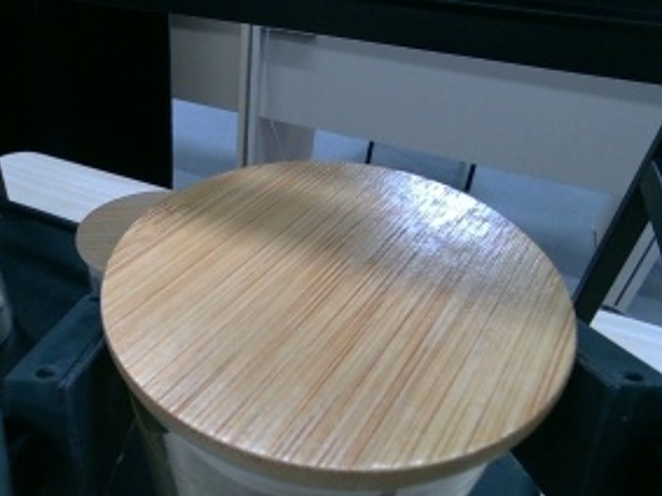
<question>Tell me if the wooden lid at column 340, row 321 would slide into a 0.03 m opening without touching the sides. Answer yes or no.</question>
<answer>no</answer>
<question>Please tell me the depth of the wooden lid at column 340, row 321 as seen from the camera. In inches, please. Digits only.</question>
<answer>2.3</answer>
